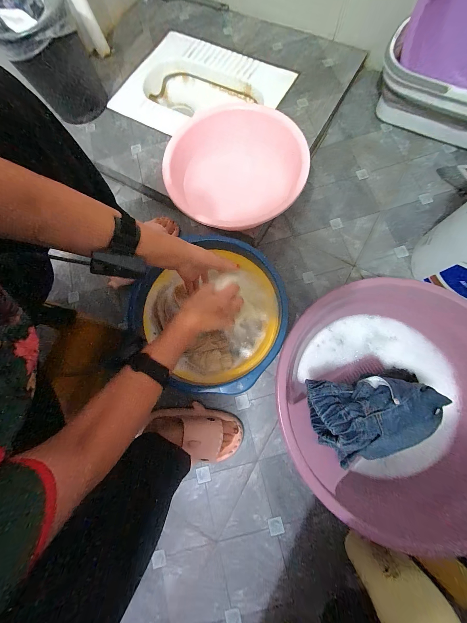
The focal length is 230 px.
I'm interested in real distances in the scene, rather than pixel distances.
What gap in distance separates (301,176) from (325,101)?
1.357 ft

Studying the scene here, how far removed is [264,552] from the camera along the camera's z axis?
558mm

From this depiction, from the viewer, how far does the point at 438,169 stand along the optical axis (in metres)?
0.714

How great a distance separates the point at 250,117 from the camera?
58.1 centimetres

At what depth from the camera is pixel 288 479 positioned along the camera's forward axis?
0.583m

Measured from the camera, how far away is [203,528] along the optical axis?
0.578 m

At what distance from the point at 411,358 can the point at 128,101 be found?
3.957 ft

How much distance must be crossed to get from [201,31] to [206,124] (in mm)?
674

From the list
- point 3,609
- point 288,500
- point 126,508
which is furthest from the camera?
point 288,500

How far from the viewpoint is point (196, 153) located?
599mm

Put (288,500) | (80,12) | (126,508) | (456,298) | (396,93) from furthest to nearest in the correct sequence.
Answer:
(80,12) → (396,93) → (288,500) → (456,298) → (126,508)

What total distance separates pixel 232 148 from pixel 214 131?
66 millimetres

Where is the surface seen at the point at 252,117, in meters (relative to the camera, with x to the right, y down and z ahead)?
(0.052, -0.516, 0.581)

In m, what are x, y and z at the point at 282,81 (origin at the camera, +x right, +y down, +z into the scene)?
(0.182, -0.852, 0.806)

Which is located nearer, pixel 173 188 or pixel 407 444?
pixel 407 444

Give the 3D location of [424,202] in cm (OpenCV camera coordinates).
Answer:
(61.0, -35.0, 69.9)

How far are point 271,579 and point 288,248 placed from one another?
2.732 feet

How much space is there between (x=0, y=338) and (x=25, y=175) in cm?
18.4

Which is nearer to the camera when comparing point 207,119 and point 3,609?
point 3,609

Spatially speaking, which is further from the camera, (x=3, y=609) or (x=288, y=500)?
(x=288, y=500)

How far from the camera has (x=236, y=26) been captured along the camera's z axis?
81.6 centimetres

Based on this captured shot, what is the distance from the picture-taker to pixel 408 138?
29.76 inches

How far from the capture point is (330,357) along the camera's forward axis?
57.5 cm
